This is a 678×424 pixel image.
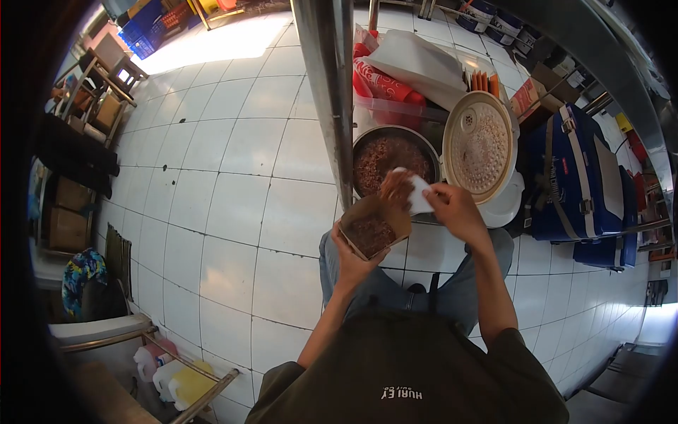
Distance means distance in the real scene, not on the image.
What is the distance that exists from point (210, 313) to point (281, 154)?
82.5cm

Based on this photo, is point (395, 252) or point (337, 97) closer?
point (337, 97)

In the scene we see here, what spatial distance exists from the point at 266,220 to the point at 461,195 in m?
0.758

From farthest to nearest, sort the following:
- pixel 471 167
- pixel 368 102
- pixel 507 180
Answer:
pixel 368 102 → pixel 471 167 → pixel 507 180

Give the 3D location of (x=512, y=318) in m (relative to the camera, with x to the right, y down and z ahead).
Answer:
(0.275, 0.199, 0.292)

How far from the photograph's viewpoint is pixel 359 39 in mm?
486

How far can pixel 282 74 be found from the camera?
3.287 ft

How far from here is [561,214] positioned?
1.817ft

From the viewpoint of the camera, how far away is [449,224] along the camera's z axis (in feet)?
1.115

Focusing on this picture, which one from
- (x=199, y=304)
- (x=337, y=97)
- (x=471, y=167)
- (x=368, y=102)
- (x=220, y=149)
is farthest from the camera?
(x=220, y=149)

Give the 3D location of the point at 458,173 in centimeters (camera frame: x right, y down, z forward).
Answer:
(23.6, -9.0, 49.4)

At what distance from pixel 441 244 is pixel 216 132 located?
4.079ft

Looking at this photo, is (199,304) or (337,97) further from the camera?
(199,304)

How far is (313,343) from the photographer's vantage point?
0.391m

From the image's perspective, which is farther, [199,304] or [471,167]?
[199,304]

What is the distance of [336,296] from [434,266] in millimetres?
539

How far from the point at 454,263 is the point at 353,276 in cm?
60.4

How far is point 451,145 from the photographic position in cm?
51.6

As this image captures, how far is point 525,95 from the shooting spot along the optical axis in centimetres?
68.9

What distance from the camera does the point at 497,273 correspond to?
0.307 metres

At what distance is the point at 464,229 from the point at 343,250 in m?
0.243

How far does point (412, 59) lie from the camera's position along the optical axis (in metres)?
0.481

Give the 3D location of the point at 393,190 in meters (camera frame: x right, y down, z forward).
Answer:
(0.051, -0.034, 0.365)
